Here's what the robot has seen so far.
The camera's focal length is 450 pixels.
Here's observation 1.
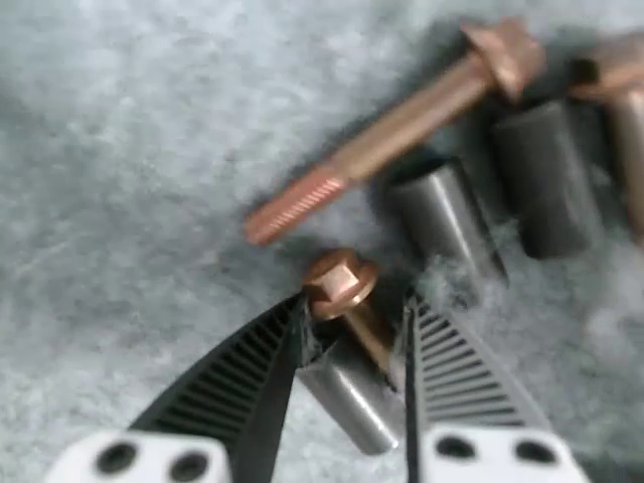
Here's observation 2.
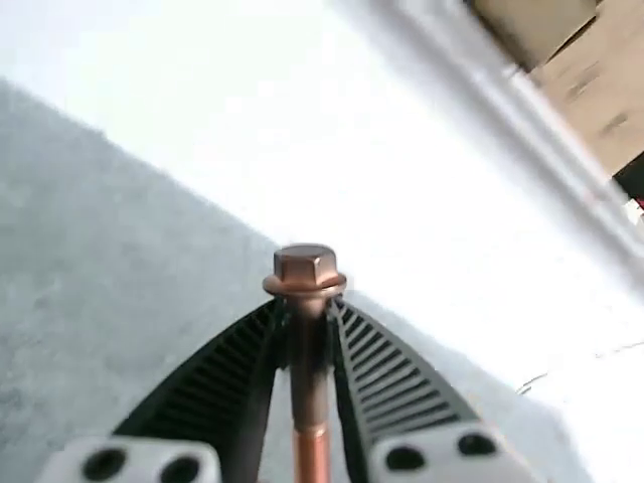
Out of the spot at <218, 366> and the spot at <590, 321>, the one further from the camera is the spot at <590, 321>.
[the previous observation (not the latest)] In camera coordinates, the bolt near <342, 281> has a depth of 0.104 metres.
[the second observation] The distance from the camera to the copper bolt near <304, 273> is 0.109 metres.
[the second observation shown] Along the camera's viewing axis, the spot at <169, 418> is 0.079 metres out.
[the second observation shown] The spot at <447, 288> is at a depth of 0.585 metres.
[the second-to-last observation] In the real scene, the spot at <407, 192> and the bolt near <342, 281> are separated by 0.025 metres, point to point.
